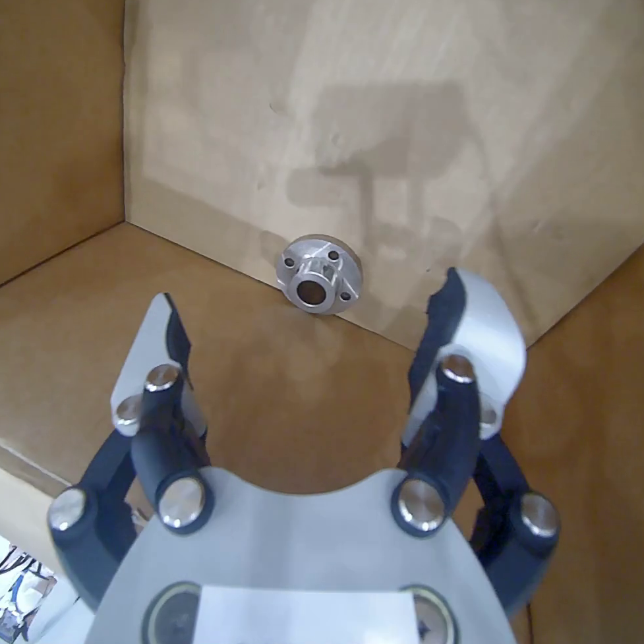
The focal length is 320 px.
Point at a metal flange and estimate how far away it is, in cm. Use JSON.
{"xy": [316, 275], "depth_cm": 19.1}
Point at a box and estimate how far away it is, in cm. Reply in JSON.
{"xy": [365, 81], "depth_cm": 14.3}
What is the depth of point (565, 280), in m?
0.16
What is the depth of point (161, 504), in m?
0.06
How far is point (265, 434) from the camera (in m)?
0.16
